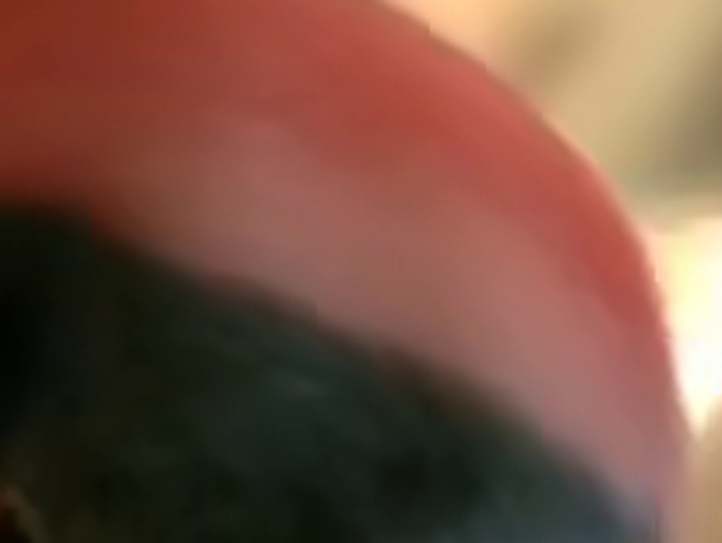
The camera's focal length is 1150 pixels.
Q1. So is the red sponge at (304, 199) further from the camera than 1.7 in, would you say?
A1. Yes.

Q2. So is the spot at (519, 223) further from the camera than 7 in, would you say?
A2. No.

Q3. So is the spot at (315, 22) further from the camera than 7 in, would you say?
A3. No.

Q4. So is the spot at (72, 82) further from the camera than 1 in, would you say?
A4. Yes.

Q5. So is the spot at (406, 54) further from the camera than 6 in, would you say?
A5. No.

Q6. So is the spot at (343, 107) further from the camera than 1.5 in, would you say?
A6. Yes.

